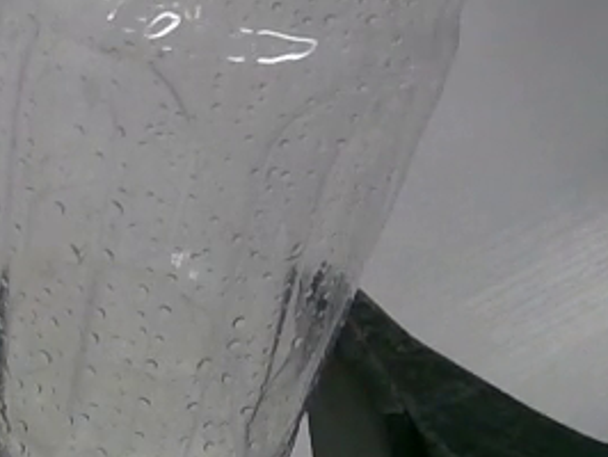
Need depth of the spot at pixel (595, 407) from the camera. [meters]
Approx. 0.370 meters
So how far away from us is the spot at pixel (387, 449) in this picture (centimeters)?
Approx. 9.1 centimeters
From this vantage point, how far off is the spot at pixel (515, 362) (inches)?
Approx. 14.8 inches
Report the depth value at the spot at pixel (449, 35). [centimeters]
Approx. 41.8 centimeters
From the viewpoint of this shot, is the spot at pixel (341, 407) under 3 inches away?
No
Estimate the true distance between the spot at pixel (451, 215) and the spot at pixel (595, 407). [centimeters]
Approx. 9.5 centimeters
